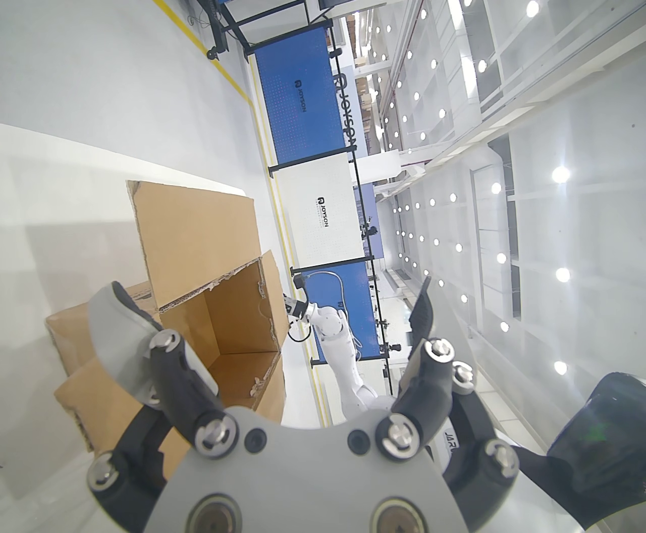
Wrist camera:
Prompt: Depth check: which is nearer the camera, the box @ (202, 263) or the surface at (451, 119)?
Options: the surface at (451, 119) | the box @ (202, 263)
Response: the box @ (202, 263)

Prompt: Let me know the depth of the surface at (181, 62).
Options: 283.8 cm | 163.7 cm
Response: 163.7 cm

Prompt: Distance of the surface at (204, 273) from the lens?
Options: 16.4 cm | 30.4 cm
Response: 30.4 cm

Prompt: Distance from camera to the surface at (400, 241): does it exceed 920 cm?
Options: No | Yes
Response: No

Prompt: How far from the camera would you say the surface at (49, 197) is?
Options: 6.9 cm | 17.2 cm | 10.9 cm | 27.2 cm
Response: 27.2 cm

